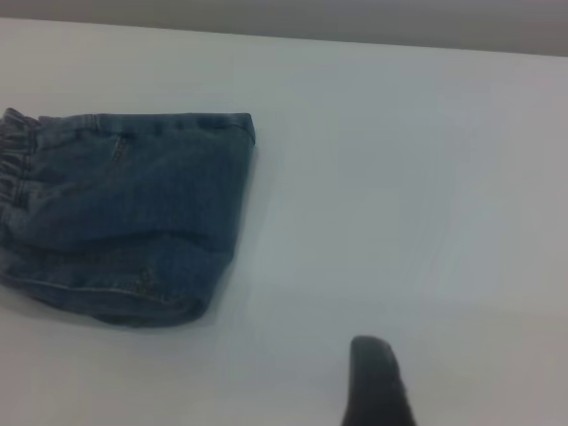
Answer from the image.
the pants near (123, 216) observed depth ... 52.4 centimeters.
the spot at pixel (383, 197) observed depth ... 58.1 centimeters.
the spot at pixel (224, 124) observed depth ... 62.1 centimeters.
the spot at pixel (187, 272) observed depth ... 49.7 centimeters.
the spot at pixel (320, 352) observed depth ... 47.8 centimeters.
the spot at pixel (116, 68) observed depth ... 72.7 centimeters.
the spot at pixel (458, 38) depth (from camera) ... 77.3 centimeters.
direct distance the pants near (123, 216)–the spot at pixel (383, 197) ... 25.0 centimeters.
